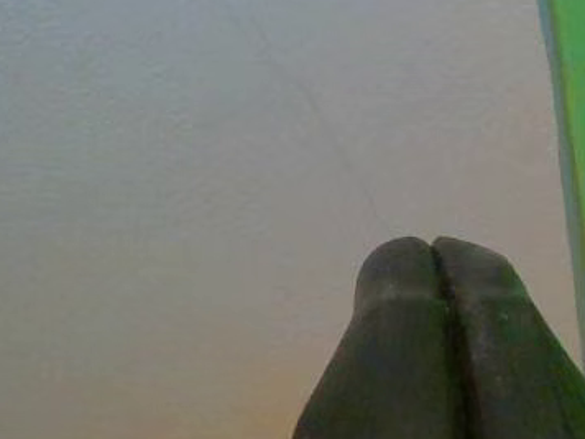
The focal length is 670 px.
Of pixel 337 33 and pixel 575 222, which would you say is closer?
pixel 337 33

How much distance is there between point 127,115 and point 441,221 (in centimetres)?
13.2

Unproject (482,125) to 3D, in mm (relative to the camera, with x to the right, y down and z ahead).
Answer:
(77, -38, 262)

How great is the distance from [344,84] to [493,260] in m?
0.18

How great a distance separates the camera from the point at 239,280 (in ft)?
0.94

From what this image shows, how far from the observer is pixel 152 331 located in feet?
0.97

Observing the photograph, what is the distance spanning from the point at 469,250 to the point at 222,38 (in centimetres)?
17.9

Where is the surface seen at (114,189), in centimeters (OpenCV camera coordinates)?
(-6.8, -1.1, 26.7)

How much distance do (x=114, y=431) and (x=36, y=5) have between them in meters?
0.19

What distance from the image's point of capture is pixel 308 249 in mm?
283

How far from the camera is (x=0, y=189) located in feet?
0.87

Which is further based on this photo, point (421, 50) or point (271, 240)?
point (271, 240)

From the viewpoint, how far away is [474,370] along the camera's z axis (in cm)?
6.4

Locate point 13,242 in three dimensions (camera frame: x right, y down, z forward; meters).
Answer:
(-0.107, 0.009, 0.274)

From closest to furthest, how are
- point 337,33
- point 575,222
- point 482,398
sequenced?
point 482,398
point 337,33
point 575,222

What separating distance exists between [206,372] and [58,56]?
0.15m

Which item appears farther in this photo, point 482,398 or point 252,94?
point 252,94

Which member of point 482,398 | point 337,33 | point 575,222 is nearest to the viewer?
point 482,398

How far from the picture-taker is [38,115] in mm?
253

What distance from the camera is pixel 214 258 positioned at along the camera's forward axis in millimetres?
282

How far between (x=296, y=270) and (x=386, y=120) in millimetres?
75

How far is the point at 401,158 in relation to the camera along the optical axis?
267 mm

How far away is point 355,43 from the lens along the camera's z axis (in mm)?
248
